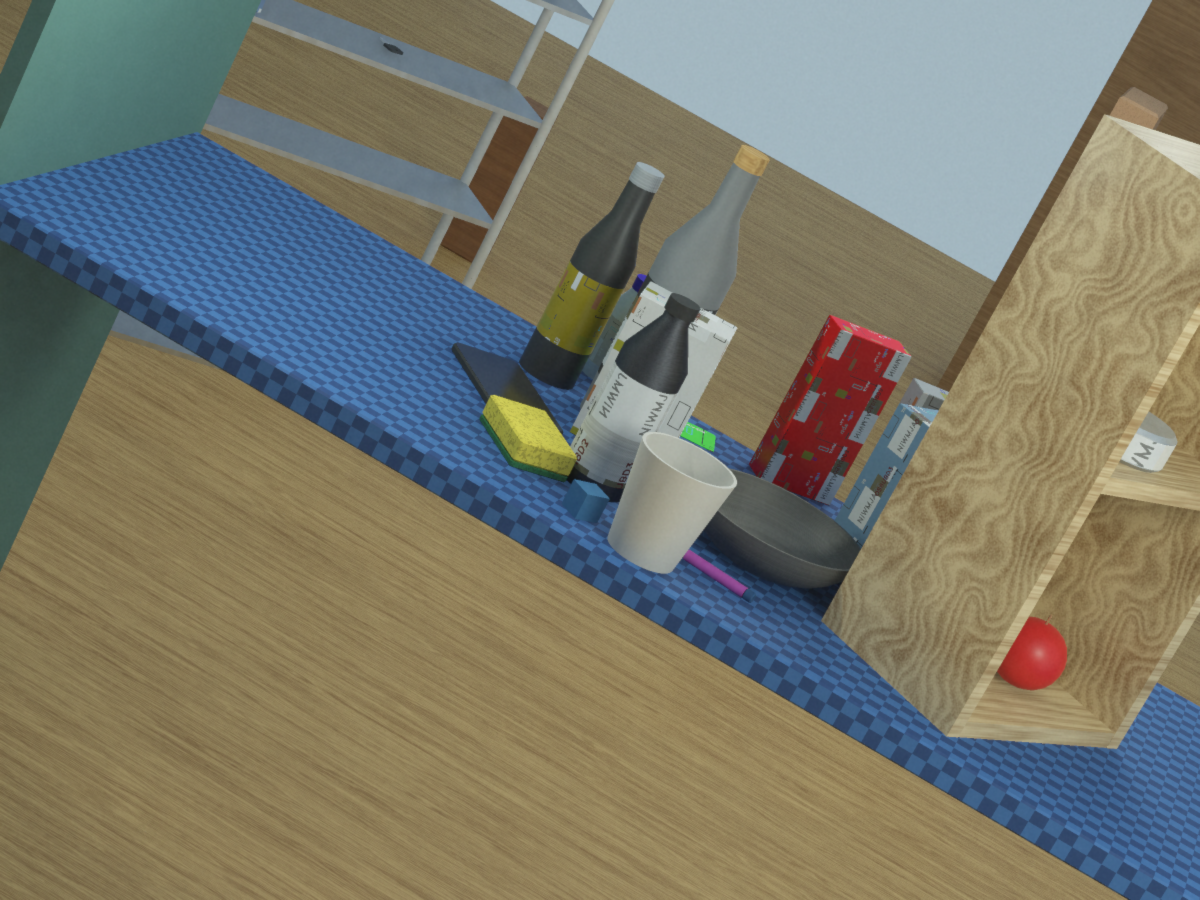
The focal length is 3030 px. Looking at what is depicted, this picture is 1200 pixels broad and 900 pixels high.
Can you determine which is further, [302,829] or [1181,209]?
[302,829]

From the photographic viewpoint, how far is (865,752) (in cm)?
422.0

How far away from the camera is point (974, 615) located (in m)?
2.607

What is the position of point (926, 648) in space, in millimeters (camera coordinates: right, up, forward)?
(284, -173, 2639)

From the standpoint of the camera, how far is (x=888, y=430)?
9.224ft

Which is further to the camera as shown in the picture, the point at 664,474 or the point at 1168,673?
the point at 1168,673

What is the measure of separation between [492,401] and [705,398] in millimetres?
2620

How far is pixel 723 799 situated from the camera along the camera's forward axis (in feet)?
12.631

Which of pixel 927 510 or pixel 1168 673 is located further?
pixel 1168 673

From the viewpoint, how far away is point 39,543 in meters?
3.588

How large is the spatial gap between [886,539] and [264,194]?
79.7cm

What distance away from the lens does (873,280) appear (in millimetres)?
6778

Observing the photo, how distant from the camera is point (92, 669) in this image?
132.49 inches

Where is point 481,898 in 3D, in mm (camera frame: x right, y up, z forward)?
(-129, -489, 3311)

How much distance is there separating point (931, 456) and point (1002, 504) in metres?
0.091

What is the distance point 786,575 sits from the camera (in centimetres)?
271.3

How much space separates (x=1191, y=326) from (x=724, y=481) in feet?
1.415
